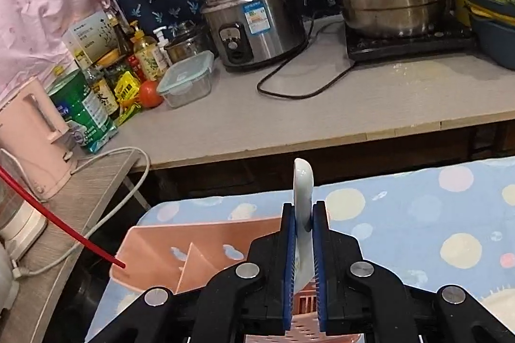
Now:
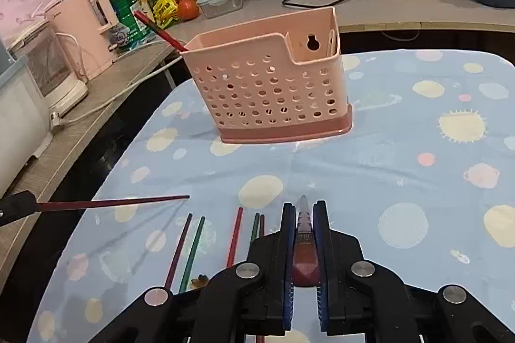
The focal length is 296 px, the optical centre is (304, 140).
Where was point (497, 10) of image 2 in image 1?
out of view
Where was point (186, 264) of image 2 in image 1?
out of view
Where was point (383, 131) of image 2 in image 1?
hidden
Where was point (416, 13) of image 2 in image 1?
[430, 102]
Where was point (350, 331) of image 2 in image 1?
on the gripper
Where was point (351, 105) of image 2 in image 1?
hidden
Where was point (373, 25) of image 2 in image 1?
[377, 132]
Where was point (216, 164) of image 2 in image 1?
out of view
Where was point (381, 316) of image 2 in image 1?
on the gripper
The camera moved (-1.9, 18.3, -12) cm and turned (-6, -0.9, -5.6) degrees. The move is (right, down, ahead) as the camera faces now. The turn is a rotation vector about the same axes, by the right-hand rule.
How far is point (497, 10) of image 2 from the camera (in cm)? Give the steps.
Same point in image 1: out of view, so can't triangulate
Depth ≈ 53.2 cm
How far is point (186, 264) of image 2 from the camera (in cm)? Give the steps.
Same point in image 1: out of view, so can't triangulate
Depth ≈ 27.4 cm
